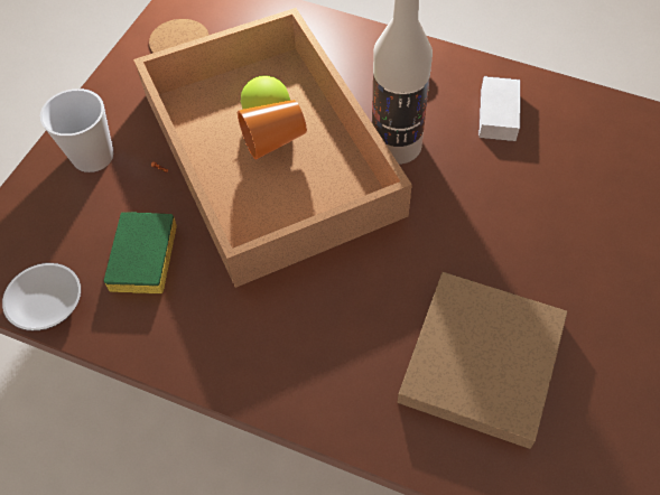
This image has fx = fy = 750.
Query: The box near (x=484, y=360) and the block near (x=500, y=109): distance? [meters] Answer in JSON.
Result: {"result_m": 0.410}
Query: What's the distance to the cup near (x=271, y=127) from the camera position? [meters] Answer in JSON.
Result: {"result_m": 1.036}
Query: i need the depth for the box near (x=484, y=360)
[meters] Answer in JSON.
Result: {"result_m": 0.907}
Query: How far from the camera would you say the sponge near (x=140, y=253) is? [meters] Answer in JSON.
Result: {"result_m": 1.005}
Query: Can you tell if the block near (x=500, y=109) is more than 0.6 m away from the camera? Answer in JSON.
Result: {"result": true}
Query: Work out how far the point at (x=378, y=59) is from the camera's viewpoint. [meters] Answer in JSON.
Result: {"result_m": 0.959}
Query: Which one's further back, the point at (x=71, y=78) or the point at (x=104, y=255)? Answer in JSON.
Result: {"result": "point at (x=71, y=78)"}
